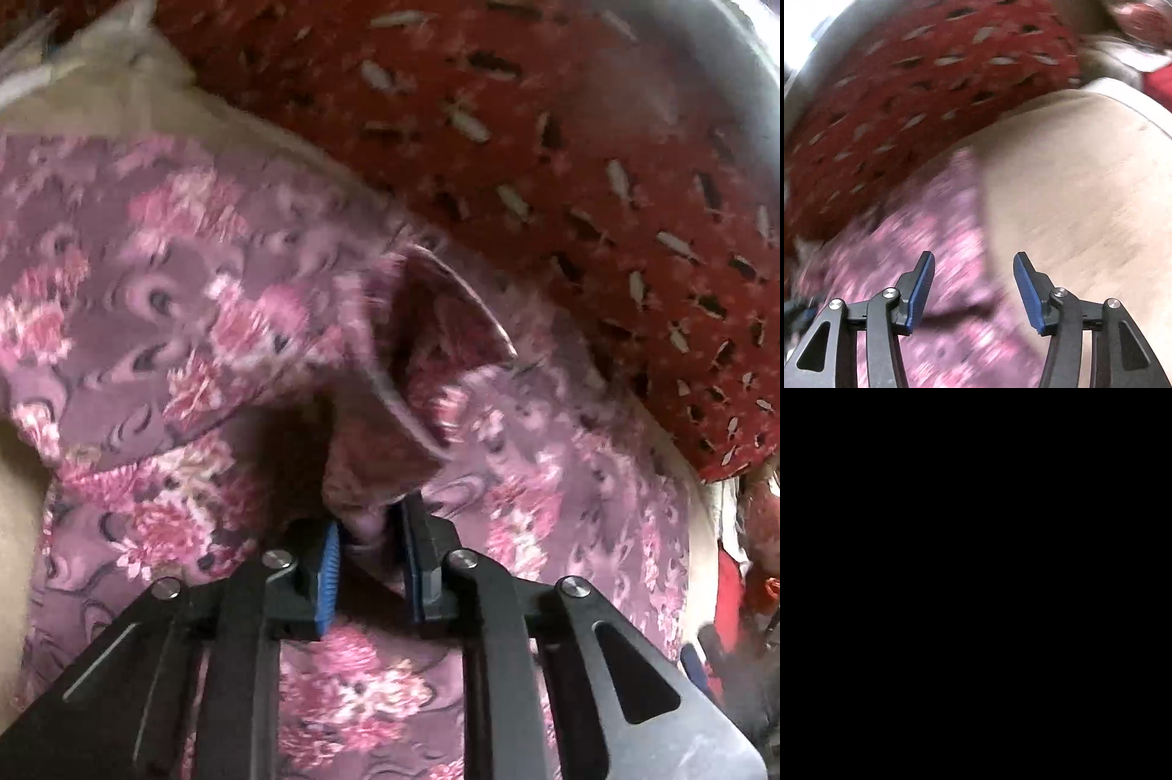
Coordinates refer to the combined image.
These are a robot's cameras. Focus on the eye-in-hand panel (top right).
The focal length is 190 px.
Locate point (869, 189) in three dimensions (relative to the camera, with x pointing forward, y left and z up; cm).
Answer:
(41.5, 26.5, 1.3)

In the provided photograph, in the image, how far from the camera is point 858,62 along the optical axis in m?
0.231

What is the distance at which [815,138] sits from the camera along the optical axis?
29.0 cm

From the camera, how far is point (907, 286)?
0.076m

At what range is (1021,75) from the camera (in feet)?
1.042

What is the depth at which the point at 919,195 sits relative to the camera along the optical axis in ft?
0.911

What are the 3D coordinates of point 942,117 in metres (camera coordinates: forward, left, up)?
(0.350, 0.067, 0.150)

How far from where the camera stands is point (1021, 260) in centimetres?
10.0

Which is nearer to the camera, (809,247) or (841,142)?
(841,142)

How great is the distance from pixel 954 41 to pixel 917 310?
366 mm

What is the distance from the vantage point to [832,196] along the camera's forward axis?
1.289 ft

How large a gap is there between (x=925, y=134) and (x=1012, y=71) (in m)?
0.215

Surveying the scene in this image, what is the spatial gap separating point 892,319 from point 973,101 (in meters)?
0.364

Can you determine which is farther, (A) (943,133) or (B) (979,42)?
(A) (943,133)

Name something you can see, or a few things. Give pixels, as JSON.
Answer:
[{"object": "beige table", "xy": [1108, 195]}]

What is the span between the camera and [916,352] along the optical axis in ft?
0.405

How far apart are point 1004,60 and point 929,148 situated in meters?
0.236

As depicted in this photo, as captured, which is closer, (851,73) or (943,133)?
(851,73)
